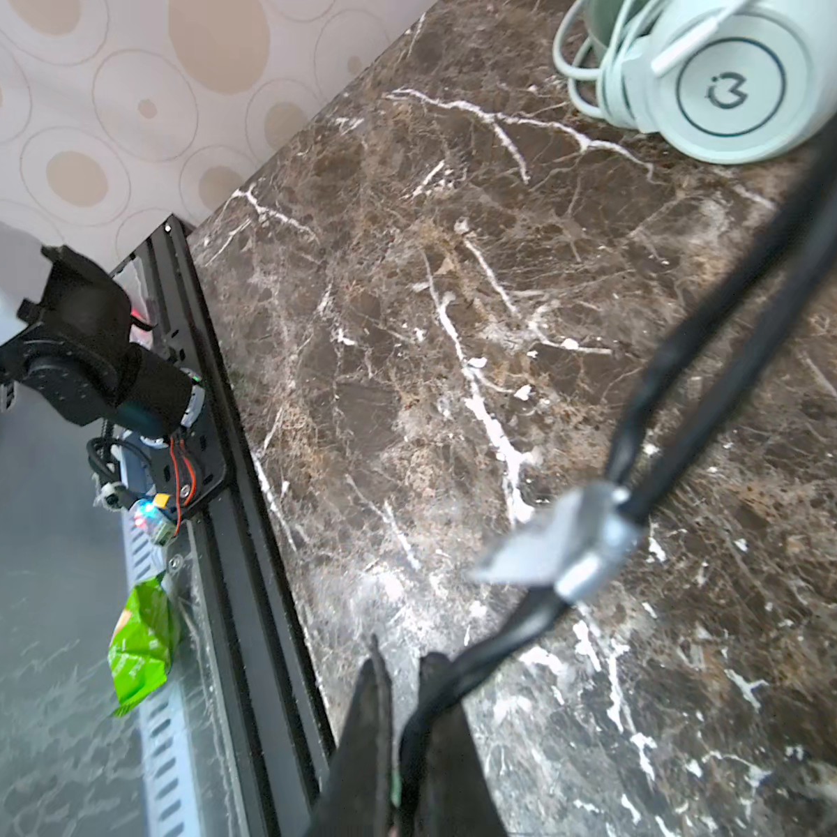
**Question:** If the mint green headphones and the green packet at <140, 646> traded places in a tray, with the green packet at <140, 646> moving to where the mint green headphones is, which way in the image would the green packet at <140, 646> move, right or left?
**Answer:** right

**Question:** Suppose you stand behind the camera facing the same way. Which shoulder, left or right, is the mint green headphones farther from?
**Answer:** left

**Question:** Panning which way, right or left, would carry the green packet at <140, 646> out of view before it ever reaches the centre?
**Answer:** right

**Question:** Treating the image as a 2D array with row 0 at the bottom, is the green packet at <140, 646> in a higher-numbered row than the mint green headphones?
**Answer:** no

